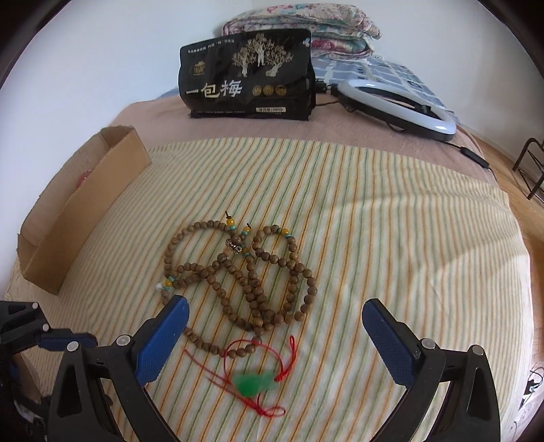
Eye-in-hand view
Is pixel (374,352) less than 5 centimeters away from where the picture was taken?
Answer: No.
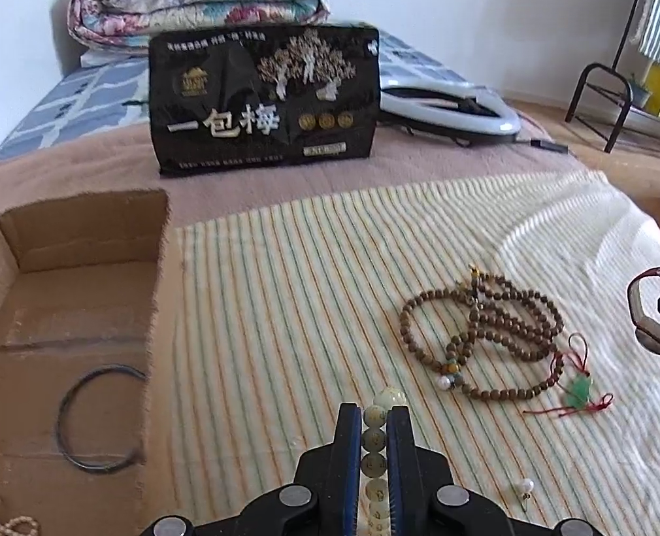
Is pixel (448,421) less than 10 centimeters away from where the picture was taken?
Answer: No.
